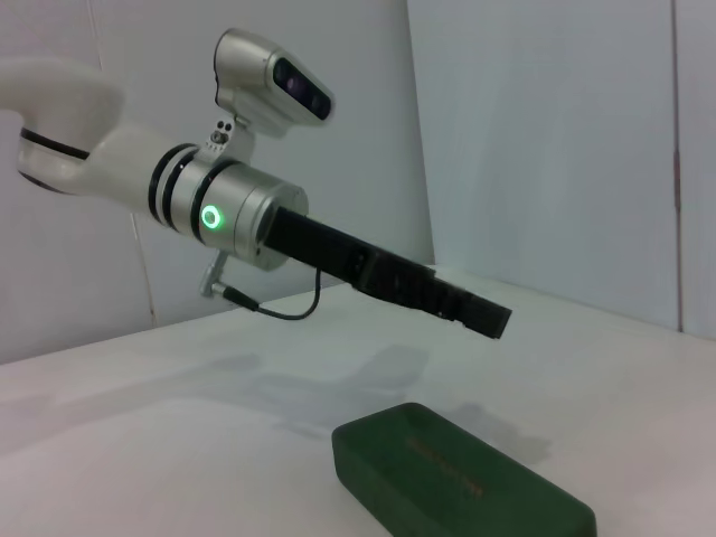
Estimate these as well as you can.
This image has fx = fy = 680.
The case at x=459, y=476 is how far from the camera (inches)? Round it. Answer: ~15 in.
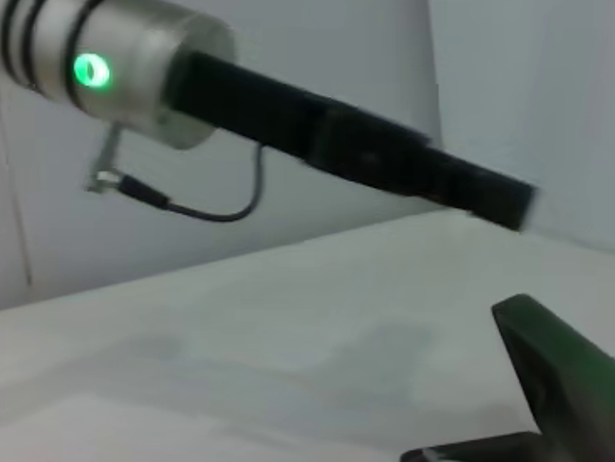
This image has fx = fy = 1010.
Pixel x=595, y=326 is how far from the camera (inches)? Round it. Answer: ~25 in.
